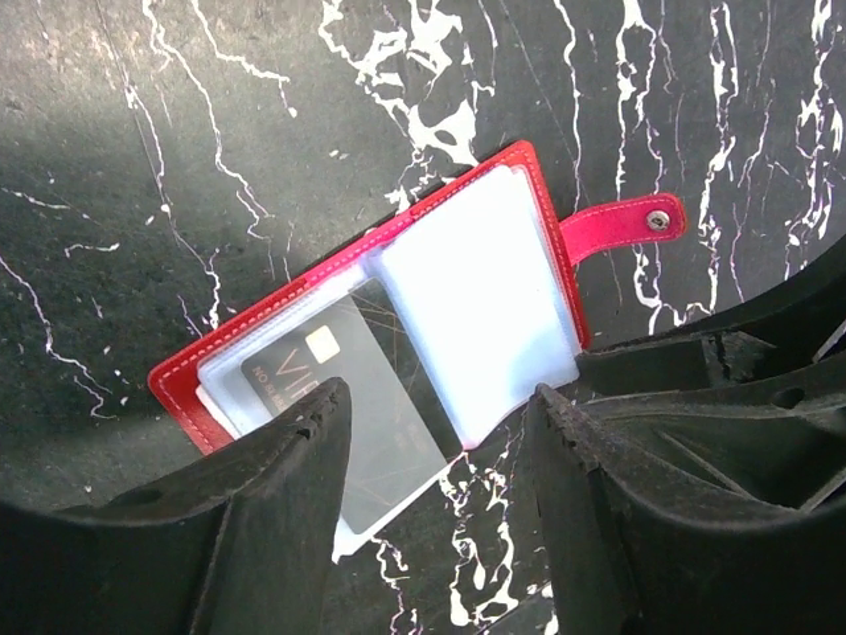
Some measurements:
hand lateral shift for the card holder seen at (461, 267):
right 0.8 cm
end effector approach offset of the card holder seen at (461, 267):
7.0 cm
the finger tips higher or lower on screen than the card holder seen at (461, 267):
lower
